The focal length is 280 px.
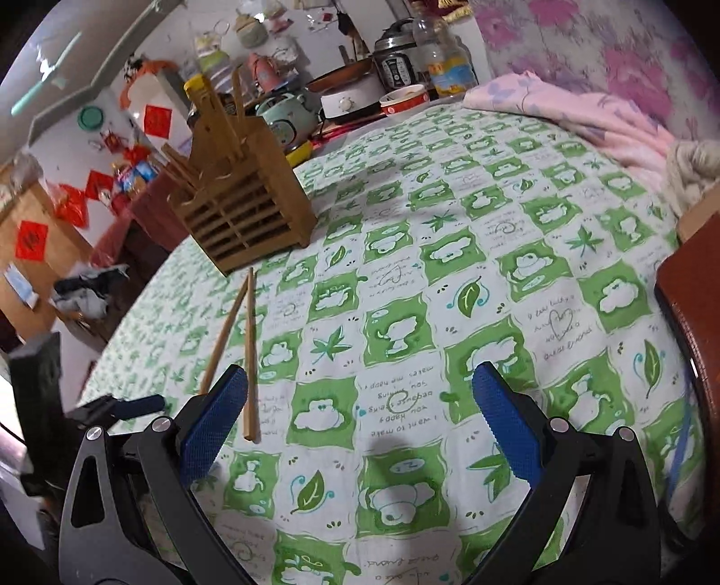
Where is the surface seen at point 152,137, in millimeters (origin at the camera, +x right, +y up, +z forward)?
(-1999, 1453, 1795)

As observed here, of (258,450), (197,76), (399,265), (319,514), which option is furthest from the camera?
(197,76)

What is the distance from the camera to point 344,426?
137 mm

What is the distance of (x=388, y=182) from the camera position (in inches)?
12.86

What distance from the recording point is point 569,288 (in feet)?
0.418

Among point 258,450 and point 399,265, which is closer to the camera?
point 258,450

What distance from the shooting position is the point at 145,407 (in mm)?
190

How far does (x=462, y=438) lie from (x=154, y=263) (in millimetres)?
2478

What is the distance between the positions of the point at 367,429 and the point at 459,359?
6.0 cm

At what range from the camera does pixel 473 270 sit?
0.173 metres

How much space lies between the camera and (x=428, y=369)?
0.461 feet

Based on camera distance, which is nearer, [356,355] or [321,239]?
[356,355]

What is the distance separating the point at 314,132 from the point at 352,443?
100.6 centimetres

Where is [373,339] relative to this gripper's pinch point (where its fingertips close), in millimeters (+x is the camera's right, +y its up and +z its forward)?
(7, 5, 42)

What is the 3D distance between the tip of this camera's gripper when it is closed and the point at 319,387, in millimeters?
50

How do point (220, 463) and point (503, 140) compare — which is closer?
point (220, 463)

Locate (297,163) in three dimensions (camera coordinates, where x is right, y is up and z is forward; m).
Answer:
(-0.170, 0.335, 0.679)

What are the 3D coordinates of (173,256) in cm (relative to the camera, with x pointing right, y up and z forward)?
(-53.5, 9.0, 65.5)

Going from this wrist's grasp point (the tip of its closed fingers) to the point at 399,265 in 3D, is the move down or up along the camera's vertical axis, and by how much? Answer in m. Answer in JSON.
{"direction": "up", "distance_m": 0.054}

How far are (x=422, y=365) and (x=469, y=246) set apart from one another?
0.097m

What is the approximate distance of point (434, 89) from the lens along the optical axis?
1.876 ft

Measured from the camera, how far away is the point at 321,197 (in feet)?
1.268

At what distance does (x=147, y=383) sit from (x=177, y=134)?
8.617 ft

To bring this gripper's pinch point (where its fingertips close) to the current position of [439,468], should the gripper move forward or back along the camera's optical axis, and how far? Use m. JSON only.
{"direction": "back", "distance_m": 0.027}

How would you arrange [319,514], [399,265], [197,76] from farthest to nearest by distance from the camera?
[197,76] > [399,265] > [319,514]

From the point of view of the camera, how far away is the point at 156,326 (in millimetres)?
356

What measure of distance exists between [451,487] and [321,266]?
8.15 inches
